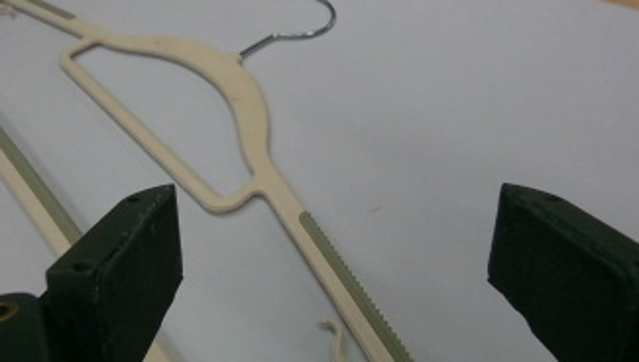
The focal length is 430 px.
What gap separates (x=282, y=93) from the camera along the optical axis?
8.93 inches

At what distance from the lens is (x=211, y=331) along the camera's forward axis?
0.502ft

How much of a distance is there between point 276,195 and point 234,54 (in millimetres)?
102

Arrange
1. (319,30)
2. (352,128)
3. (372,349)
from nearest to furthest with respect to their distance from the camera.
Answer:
1. (372,349)
2. (352,128)
3. (319,30)

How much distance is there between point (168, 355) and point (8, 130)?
5.80 inches

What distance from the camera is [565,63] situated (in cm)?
24.5

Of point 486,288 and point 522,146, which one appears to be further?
point 522,146

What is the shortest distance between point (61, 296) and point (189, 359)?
0.096m

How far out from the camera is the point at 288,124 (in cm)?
21.3

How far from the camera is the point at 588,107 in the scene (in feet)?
0.737

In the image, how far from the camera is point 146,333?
0.077 m

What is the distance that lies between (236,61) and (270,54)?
0.79 inches

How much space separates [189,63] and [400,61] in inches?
4.67

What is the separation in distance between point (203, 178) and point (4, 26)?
0.187 m

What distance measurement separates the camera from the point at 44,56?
242 mm

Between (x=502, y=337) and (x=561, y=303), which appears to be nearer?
(x=561, y=303)

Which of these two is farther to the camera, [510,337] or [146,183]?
[146,183]

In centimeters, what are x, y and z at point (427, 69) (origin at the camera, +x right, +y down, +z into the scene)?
(6.0, -6.2, 24.0)

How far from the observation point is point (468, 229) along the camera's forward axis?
181 mm

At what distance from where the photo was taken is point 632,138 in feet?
0.697

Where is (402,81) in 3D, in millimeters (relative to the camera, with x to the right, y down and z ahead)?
(44, -54, 234)

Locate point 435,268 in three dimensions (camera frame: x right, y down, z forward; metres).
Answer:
(0.045, 0.034, 0.170)

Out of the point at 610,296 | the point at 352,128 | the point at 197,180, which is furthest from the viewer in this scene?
the point at 352,128
